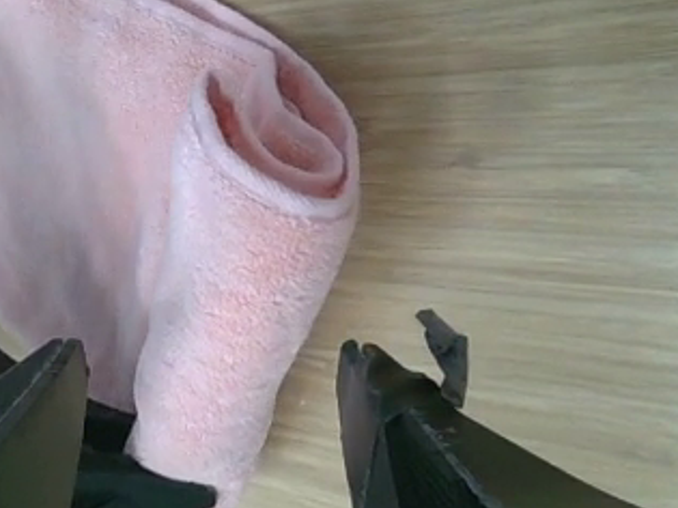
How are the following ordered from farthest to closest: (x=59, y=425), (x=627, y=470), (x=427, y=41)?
1. (x=627, y=470)
2. (x=427, y=41)
3. (x=59, y=425)

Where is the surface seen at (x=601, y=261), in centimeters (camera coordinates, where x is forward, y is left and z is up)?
(24.7, -7.2, -0.2)

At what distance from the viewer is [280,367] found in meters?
0.268

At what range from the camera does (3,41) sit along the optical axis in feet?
1.043

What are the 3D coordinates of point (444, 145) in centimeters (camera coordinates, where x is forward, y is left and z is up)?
(25.8, -3.1, 3.2)

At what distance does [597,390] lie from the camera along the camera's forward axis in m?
0.263

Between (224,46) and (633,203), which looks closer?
(633,203)

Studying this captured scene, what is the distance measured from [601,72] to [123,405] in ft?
0.755

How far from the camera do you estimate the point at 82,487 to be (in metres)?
0.289

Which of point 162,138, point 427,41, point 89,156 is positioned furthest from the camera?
point 89,156

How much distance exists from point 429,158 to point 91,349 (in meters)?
0.184

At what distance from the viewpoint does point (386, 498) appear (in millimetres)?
110

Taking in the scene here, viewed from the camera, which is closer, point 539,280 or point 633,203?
point 633,203

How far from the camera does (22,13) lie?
306 mm

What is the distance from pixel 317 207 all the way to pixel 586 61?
0.080 m

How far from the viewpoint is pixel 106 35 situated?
0.287 meters

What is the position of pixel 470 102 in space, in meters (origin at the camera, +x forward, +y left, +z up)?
(0.248, -0.037, 0.044)

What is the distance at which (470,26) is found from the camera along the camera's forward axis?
0.786 feet

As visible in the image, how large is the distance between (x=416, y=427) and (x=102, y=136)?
0.791 feet

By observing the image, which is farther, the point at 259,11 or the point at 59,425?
the point at 259,11

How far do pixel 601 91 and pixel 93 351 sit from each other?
237 mm

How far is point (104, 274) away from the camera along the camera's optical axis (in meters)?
0.343

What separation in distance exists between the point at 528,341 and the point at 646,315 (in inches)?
1.44
